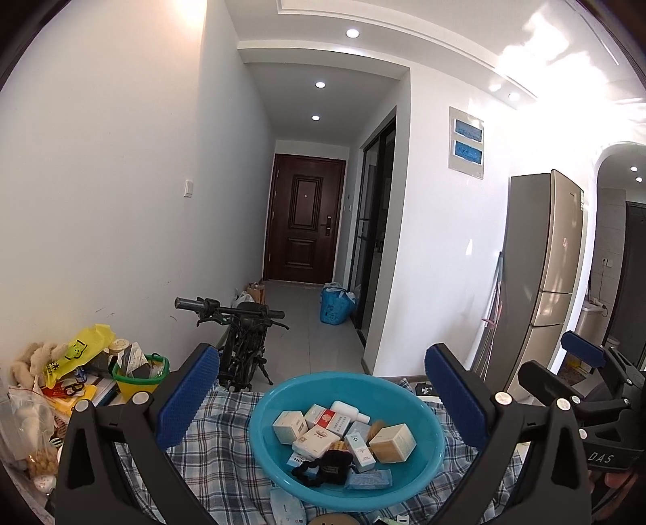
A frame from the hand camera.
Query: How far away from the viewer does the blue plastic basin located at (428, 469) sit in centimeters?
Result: around 26.7 cm
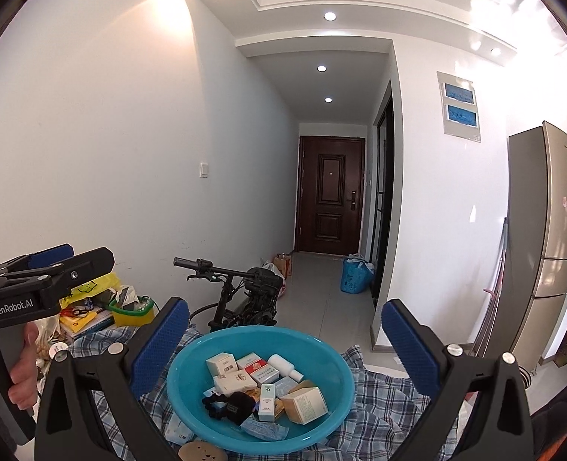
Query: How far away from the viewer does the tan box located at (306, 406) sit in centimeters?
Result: around 31.8 cm
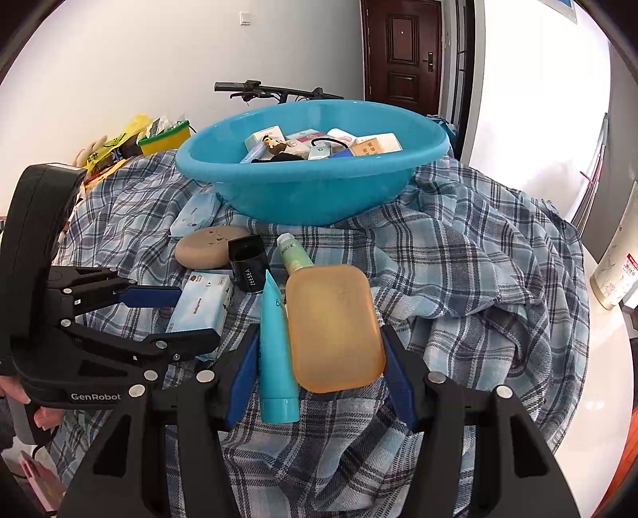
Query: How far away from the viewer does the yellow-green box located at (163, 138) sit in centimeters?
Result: around 44.9 cm
